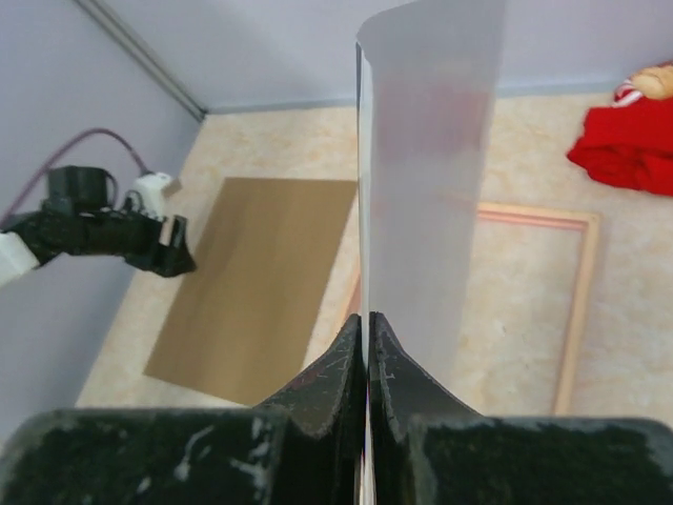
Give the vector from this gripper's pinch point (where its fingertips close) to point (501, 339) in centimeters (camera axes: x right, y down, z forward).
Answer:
(21.0, 9.4, 44.0)

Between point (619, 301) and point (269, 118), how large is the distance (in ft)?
2.445

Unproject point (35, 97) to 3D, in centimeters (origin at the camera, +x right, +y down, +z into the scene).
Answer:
(-51.5, -26.6, 82.7)

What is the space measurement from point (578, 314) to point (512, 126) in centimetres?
32.9

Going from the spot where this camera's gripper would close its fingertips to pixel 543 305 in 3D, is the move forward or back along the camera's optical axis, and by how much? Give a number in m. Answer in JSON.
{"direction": "forward", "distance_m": 0.433}

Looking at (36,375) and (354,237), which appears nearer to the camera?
(354,237)

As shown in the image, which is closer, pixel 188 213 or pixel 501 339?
pixel 501 339

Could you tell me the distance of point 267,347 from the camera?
29.03 inches

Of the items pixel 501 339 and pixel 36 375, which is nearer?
pixel 501 339

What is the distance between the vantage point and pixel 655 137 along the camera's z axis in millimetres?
558

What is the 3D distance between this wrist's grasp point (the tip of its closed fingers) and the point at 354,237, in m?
0.610

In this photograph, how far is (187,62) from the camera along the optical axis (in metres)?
0.974

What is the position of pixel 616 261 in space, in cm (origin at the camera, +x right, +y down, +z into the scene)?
(36.9, 1.2, 56.4)

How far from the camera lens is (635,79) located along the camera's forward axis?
617mm

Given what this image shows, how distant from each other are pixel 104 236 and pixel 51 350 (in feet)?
1.207

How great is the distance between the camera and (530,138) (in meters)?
0.695

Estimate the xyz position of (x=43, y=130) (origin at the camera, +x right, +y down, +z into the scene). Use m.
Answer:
(-0.511, -0.213, 0.844)

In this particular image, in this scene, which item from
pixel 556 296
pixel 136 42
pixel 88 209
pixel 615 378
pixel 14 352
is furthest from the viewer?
pixel 136 42

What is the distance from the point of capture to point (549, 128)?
0.688 metres

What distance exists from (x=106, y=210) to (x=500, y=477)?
731 mm

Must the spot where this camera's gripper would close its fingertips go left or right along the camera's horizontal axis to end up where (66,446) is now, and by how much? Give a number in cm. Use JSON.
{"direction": "left", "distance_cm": 2.9}

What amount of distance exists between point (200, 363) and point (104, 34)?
0.660 meters

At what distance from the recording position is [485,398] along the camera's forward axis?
0.566 metres

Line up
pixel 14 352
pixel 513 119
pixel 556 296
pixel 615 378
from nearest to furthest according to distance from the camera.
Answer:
pixel 615 378 → pixel 556 296 → pixel 513 119 → pixel 14 352

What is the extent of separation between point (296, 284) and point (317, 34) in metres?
0.432

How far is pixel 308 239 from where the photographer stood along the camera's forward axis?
79.5cm

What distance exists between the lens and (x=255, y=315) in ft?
2.542
